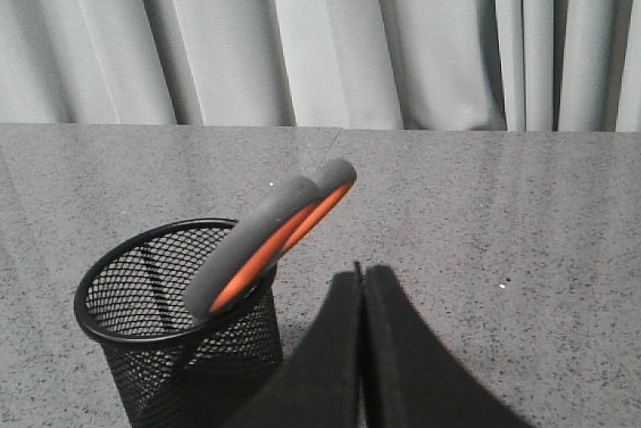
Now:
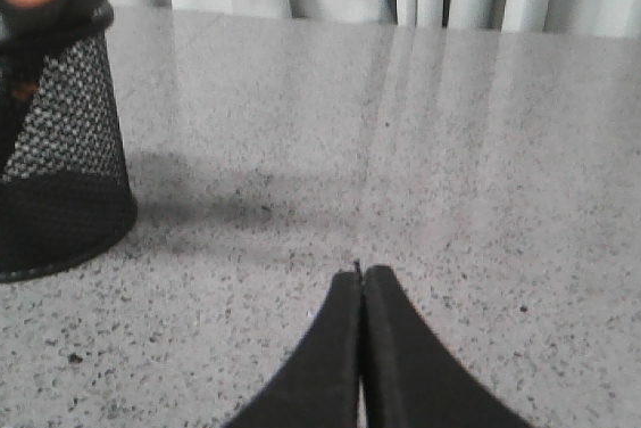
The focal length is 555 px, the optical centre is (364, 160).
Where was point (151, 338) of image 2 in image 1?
out of view
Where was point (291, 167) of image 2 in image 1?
hidden
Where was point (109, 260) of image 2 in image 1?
out of view
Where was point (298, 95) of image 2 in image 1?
[419, 238]
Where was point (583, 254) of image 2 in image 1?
out of view
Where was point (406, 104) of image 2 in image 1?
[525, 246]
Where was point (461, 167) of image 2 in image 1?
[589, 338]
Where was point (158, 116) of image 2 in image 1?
[299, 272]
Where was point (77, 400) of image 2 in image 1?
out of view
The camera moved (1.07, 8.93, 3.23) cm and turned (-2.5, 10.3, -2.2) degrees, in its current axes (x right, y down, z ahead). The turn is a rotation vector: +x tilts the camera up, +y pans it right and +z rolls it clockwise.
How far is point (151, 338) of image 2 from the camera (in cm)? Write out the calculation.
Same point in image 1: out of view, so can't triangulate
Depth: about 19.9 cm
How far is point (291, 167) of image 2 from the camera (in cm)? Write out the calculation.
Same point in image 1: hidden, so can't triangulate
Depth: about 31.3 cm
